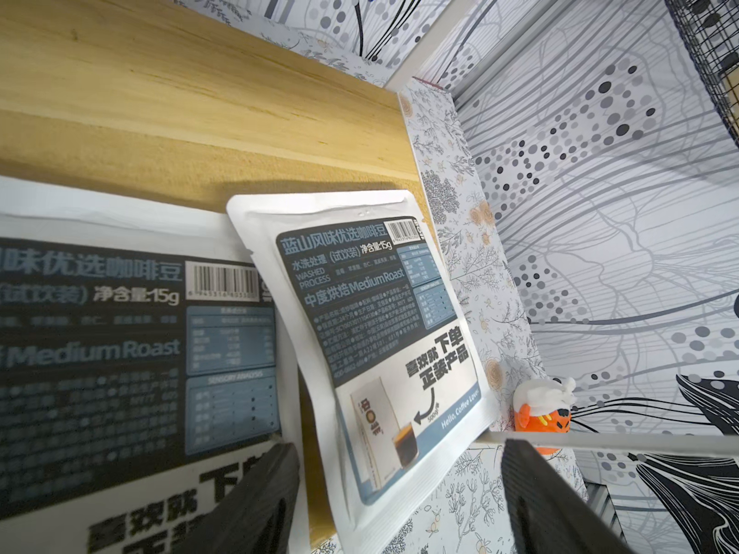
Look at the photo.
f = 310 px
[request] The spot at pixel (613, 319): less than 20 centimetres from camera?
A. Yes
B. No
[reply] B. No
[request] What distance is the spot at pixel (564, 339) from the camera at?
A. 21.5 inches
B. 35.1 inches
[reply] A. 21.5 inches
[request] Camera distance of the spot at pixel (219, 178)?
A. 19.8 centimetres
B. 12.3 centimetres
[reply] B. 12.3 centimetres
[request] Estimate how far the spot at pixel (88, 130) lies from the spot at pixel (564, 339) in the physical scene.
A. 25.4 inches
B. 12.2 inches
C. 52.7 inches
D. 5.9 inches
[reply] A. 25.4 inches
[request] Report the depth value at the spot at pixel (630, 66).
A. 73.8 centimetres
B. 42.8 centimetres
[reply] B. 42.8 centimetres
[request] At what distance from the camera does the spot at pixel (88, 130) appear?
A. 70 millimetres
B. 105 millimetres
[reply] B. 105 millimetres
